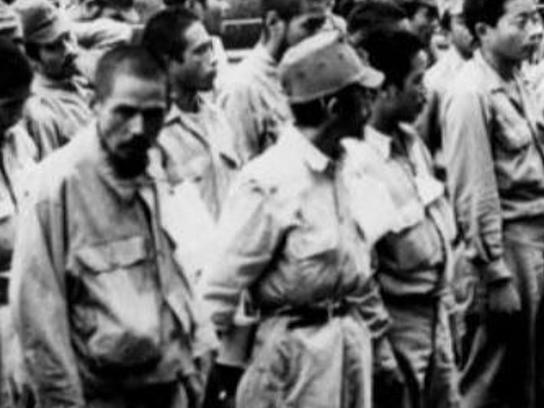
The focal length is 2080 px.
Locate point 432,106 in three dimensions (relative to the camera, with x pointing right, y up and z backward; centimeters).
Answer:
(71, 43, -926)

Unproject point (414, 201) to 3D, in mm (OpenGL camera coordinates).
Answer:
(537, 10, -7877)

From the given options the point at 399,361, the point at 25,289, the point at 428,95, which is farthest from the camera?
the point at 428,95

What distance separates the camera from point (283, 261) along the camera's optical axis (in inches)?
286

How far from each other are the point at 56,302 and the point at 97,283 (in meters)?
0.14

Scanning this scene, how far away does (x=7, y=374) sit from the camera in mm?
6240

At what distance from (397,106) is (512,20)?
1.09 m

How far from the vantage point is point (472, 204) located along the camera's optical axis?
8.66 meters

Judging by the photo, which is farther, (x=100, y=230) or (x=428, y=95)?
(x=428, y=95)

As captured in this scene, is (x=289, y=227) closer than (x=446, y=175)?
Yes

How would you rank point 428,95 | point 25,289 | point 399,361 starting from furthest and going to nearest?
point 428,95, point 399,361, point 25,289

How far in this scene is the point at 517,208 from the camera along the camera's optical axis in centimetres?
891

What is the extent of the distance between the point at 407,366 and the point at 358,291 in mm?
547

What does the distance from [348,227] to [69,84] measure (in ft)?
8.23

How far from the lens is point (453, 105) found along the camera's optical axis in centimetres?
880

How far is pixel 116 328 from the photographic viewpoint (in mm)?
6503

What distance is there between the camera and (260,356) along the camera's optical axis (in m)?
7.30

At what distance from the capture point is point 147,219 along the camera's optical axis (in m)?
6.73

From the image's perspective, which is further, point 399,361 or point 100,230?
point 399,361

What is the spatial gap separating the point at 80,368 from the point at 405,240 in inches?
68.1

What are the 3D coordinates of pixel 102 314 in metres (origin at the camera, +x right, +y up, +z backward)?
(-0.53, -0.34, -6.55)

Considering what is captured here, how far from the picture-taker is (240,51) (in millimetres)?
14257

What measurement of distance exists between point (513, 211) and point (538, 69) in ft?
3.74
